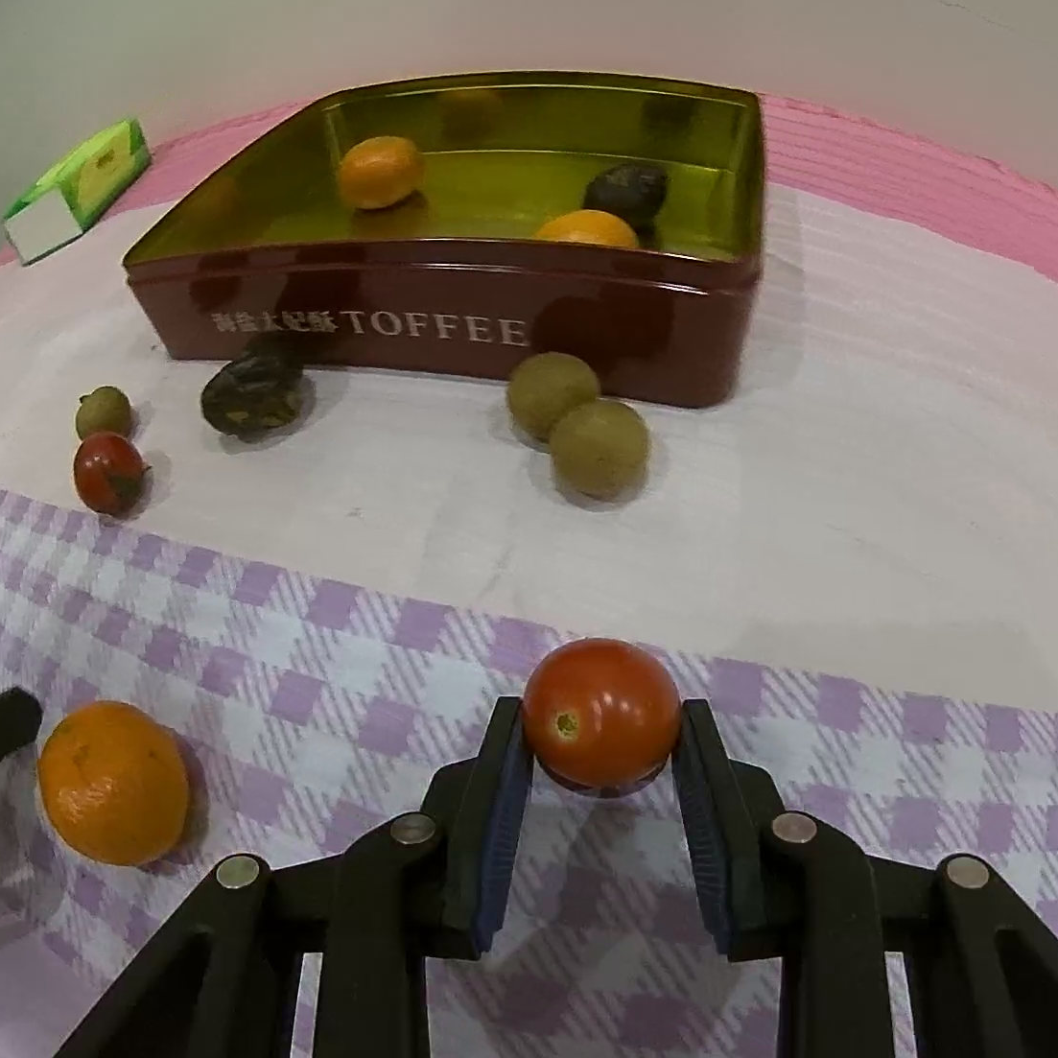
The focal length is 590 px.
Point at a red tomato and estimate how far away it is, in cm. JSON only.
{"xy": [601, 704], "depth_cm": 10.2}
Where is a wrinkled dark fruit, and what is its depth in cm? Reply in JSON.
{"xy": [633, 189], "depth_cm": 19.8}
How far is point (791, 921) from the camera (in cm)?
6.5
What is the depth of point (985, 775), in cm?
12.0
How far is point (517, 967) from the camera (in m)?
0.10
